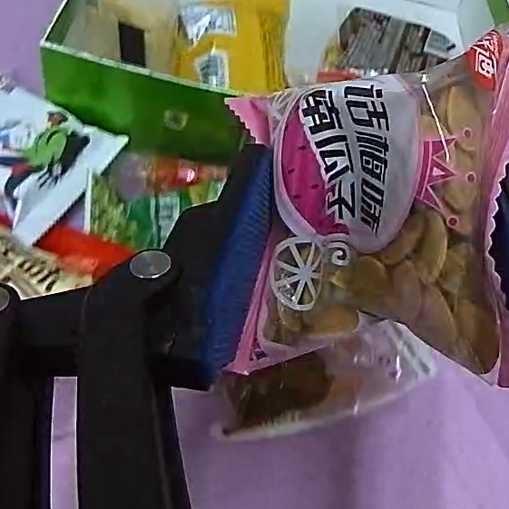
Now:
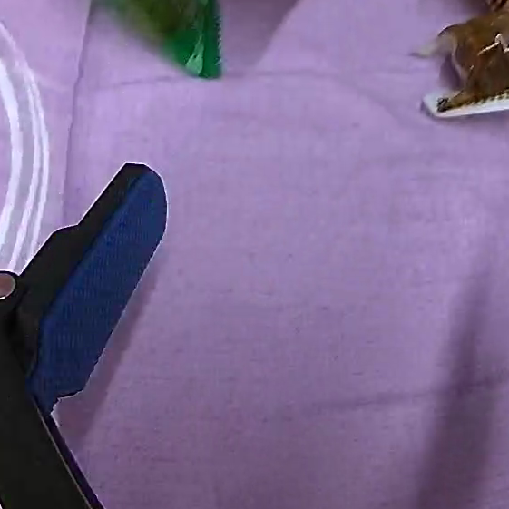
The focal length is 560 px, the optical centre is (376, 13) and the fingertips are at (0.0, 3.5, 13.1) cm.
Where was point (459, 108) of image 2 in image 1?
[242, 432]
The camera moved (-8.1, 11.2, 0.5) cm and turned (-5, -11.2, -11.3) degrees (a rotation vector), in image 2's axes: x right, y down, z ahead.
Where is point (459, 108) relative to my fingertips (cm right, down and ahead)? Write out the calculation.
In image 1: (242, 432)
Lens distortion: too large to triangulate
Estimated depth ≈ 19.9 cm
Right of the camera = (x - centre x) · depth / focal length = (459 - 376) · 19.9 / 560 = 2.9 cm
Down from the camera = (y - centre y) · depth / focal length = (108 - 13) · 19.9 / 560 = 3.4 cm
From the fingertips = (right, down, depth) - fingertips = (2.9, 3.4, 19.9) - (0.0, 3.5, 13.1) = (2.9, -0.1, 6.8) cm
Is that point where the fingertips would close? no
